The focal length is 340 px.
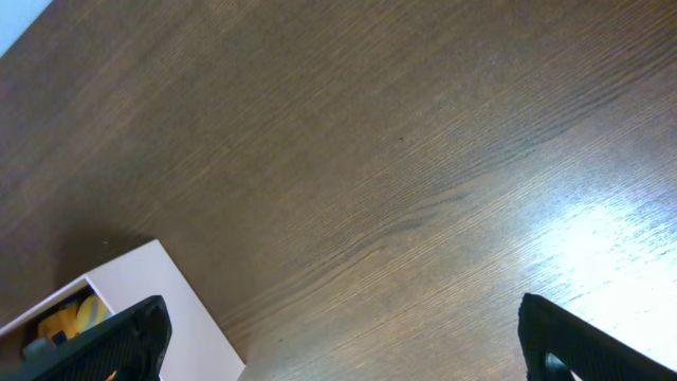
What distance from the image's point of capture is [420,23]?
1.052 feet

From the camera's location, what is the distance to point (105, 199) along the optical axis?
15.76 inches

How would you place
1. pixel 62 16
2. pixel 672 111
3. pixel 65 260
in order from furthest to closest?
pixel 65 260, pixel 62 16, pixel 672 111

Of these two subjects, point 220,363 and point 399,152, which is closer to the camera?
point 399,152

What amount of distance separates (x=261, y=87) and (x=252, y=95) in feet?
0.044

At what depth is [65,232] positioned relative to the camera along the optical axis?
16.38 inches

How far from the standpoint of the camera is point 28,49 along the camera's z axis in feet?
1.255

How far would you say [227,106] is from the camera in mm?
360

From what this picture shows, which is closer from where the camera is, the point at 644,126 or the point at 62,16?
the point at 644,126

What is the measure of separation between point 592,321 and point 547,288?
0.188ft

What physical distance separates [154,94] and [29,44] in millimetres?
159

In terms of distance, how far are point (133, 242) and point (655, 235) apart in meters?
0.550

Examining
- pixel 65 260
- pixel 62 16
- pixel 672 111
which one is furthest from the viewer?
pixel 65 260

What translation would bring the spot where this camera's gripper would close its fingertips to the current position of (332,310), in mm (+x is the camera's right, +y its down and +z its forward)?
(-3, 101, 289)

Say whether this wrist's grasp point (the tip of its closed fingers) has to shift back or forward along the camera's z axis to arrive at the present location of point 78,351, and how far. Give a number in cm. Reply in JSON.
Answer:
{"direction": "back", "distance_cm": 3.0}

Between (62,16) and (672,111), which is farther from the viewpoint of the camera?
(62,16)

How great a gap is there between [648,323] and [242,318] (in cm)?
42.6

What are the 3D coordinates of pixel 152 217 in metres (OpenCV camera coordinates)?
(-0.211, 0.033, 0.395)

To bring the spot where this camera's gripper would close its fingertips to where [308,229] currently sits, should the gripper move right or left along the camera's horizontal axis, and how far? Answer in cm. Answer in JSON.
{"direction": "left", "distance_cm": 2.9}

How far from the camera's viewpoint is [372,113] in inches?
13.42

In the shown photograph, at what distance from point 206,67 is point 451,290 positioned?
347 mm

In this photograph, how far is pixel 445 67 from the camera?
1.063 ft

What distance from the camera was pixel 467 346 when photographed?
36.9cm

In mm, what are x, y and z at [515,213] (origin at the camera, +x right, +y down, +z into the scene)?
(178, 24, 338)

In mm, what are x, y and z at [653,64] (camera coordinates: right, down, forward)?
(280, -110, 300)

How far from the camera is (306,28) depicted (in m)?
0.336

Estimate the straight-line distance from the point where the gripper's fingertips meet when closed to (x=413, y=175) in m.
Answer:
0.267
